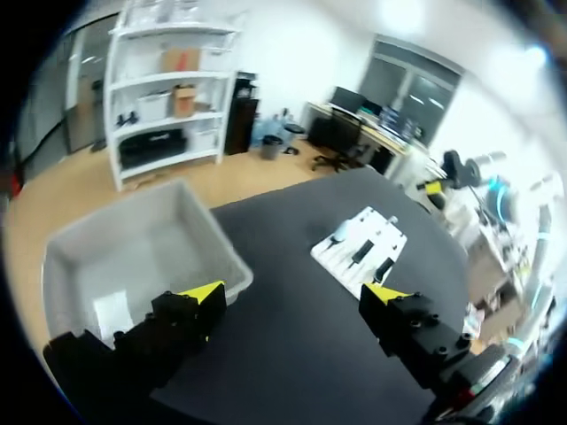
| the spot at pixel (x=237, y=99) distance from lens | 1.6 m. |
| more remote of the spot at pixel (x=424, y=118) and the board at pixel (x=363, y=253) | The spot at pixel (x=424, y=118). |
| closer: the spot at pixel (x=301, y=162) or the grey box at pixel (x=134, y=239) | The grey box at pixel (x=134, y=239). |
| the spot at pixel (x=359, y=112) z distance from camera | 2.5 m. |
